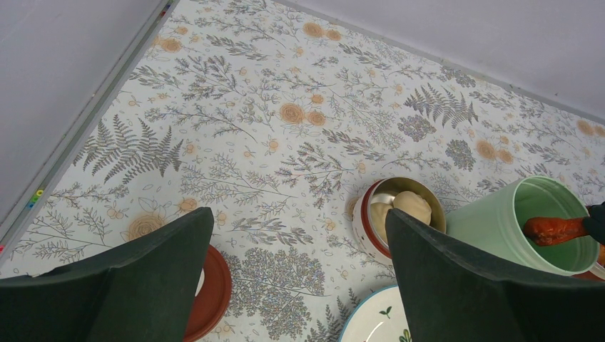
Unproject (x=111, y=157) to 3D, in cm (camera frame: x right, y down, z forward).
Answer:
(-24.8, -2.2, 39.1)

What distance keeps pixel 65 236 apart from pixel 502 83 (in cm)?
80.0

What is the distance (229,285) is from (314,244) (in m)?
0.119

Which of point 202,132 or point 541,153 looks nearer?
point 202,132

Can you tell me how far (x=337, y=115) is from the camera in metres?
0.506

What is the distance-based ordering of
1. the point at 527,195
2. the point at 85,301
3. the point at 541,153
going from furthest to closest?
1. the point at 541,153
2. the point at 527,195
3. the point at 85,301

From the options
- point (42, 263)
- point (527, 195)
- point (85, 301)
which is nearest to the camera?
point (85, 301)

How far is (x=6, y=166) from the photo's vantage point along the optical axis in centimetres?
35.4

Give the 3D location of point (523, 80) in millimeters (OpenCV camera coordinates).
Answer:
(474, -204, 655)

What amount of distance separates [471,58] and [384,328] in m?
0.568

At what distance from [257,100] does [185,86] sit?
0.362 feet

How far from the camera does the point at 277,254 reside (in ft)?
1.274

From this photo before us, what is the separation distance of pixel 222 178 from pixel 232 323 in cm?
17.9

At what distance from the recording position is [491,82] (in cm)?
63.8

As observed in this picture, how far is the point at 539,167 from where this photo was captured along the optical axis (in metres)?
0.565

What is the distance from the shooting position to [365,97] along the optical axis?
537 mm

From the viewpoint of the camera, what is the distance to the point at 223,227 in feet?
1.271

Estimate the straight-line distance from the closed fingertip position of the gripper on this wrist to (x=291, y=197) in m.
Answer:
0.277

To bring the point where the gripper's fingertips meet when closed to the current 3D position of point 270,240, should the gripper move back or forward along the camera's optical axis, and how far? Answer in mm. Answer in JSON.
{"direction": "forward", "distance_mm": 245}

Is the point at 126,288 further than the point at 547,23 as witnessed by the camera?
No

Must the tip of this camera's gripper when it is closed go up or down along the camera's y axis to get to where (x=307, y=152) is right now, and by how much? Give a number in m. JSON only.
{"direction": "up", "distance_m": 0.052}

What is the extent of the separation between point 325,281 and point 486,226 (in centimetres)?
19.8

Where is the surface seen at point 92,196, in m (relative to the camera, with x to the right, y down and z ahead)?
(-0.255, 0.027, 0.366)

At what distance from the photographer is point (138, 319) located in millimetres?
83

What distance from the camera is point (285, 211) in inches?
16.35

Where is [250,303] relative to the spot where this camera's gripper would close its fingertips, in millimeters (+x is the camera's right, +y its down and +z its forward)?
(-60, 132, 209)

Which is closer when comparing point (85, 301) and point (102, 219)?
point (85, 301)
